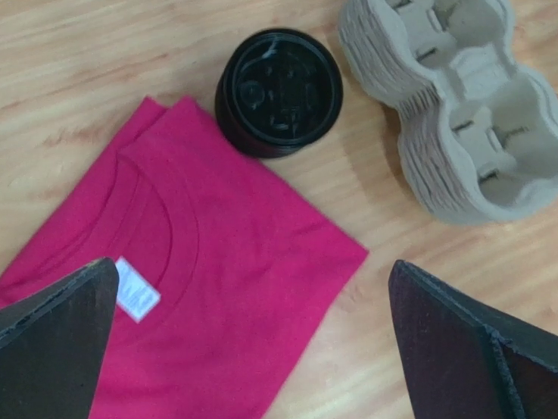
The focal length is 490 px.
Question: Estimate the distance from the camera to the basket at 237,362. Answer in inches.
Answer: basket not found

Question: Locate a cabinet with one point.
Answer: not found

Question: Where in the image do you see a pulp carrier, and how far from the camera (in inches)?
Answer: 457,82, 14.2 in

